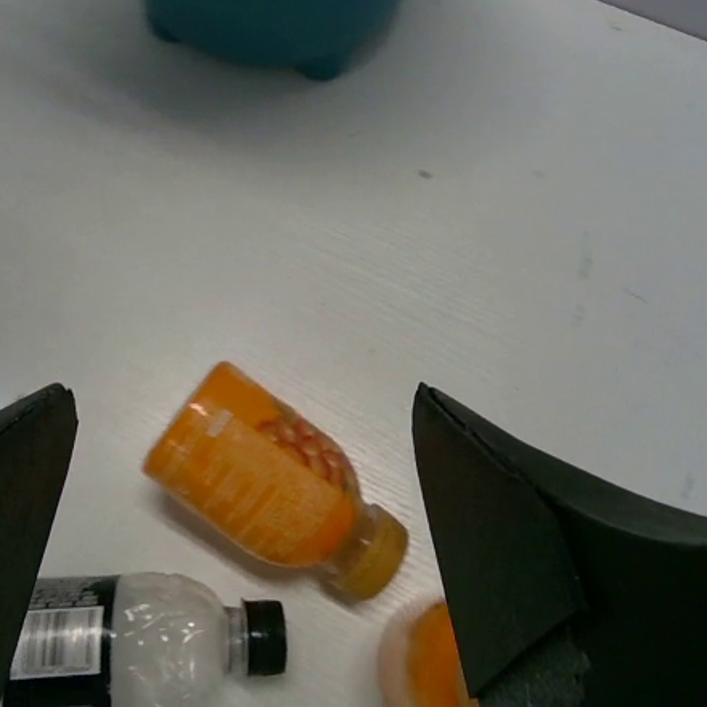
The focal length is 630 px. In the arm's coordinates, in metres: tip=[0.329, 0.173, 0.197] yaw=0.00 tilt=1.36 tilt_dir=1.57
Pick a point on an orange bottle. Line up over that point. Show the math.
Orange bottle: at (238, 457)
Spot straight below the gripper: (251, 505)
Offset right in the image ~ -0.006 m
Offset up in the image ~ 0.017 m
Image right, in the arm's axes = (cos(yaw), sin(yaw)) = (cos(0.00), sin(0.00)) = (1.000, 0.000)
Image up, in the arm's axes = (-sin(yaw), cos(yaw)) = (0.000, 1.000)
Move = offset right * image right + offset up * image up = -0.006 * (1.000, 0.000) + 0.017 * (0.000, 1.000) = (-0.006, 0.017) m
Target = tip + move = (0.329, 0.173) + (-0.006, 0.017) = (0.323, 0.190) m
Distance to move = sqrt((-0.006)**2 + 0.017**2) = 0.018 m
Lined up already (within 0.02 m)? 0.018 < 0.02, so yes
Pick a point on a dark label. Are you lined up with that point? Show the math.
Dark label: at (63, 654)
Spot straight below the gripper: (251, 505)
Offset right in the image ~ -0.071 m
Offset up in the image ~ -0.055 m
Image right, in the arm's axes = (cos(yaw), sin(yaw)) = (cos(0.00), sin(0.00)) = (1.000, 0.000)
Image up, in the arm's axes = (-sin(yaw), cos(yaw)) = (0.000, 1.000)
Move = offset right * image right + offset up * image up = -0.071 * (1.000, 0.000) + (-0.055) * (0.000, 1.000) = (-0.071, -0.055) m
Target = tip + move = (0.329, 0.173) + (-0.071, -0.055) = (0.258, 0.118) m
Distance to move = sqrt((-0.071)**2 + (-0.055)**2) = 0.090 m
Lined up (within 0.02 m)? 0.090 >= 0.02, so no
